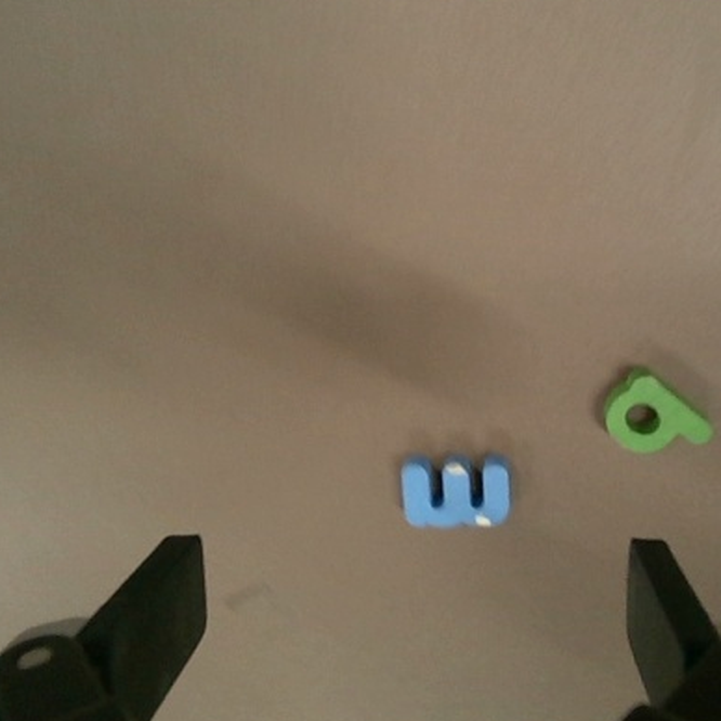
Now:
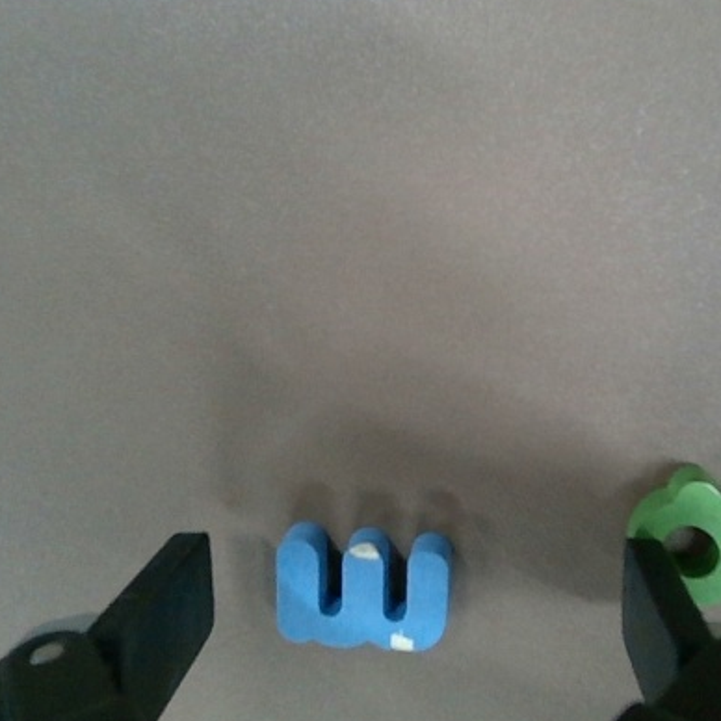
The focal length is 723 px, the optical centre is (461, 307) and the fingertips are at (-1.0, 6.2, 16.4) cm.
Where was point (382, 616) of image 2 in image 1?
[469, 505]
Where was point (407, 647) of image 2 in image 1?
[486, 523]
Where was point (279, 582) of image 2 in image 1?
[405, 491]
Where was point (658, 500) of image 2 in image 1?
[620, 390]
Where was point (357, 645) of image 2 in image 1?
[456, 525]
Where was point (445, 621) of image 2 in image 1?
[508, 506]
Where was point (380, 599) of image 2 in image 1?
[467, 495]
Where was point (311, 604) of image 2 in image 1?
[425, 503]
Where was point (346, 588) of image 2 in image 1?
[446, 490]
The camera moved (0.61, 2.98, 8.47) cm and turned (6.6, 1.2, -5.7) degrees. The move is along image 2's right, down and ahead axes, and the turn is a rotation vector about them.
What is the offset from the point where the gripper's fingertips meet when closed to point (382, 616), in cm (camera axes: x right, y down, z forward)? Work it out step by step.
Same point in image 1: (469, 505)
Lens distortion: small
Corrected for the turn = (469, 505) rotated by (-6.6, -1.2, 5.7) degrees = (429, 597)
Parallax in x = 429 - 382 = 47 px
Pixels from centre = 429 - 461 = -32 px
Depth = (focal length × move right - pixels from centre × move ahead) / parallax = (723 × 0.61 - (-32) × 8.47) / 47 = (441.03 - (-271.04)) / 47 = 712.07 / 47 = 15.2 cm
Right of the camera = (x - centre x) × depth / focal length = (382 - 461) × 15.2 / 723 = -1.7 cm
Down from the camera = (y - centre y) × depth / focal length = (616 - 307) × 15.2 / 723 = 6.5 cm
Offset = (right, down, depth) - fingertips = (-1.7, 6.5, 15.2) - (-1.0, 6.2, 16.4) = (-0.7, 0.3, -1.2) cm
If I closed now, would that point be between the fingertips? yes
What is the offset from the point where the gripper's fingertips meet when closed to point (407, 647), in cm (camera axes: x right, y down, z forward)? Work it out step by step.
Same point in image 1: (486, 523)
Lens distortion: small
Corrected for the turn = (486, 523) rotated by (-6.6, -1.2, 5.7) degrees = (445, 618)
Parallax in x = 445 - 407 = 38 px
Pixels from centre = 445 - 461 = -16 px
Depth = (focal length × move right - pixels from centre × move ahead) / parallax = (723 × 0.61 - (-16) × 8.47) / 38 = (441.03 - (-135.52)) / 38 = 576.55 / 38 = 15.2 cm
Right of the camera = (x - centre x) × depth / focal length = (407 - 461) × 15.2 / 723 = -1.1 cm
Down from the camera = (y - centre y) × depth / focal length = (647 - 307) × 15.2 / 723 = 7.1 cm
Offset = (right, down, depth) - fingertips = (-1.1, 7.1, 15.2) - (-1.0, 6.2, 16.4) = (-0.1, 0.9, -1.2) cm
If I closed now, would that point be between the fingertips? yes
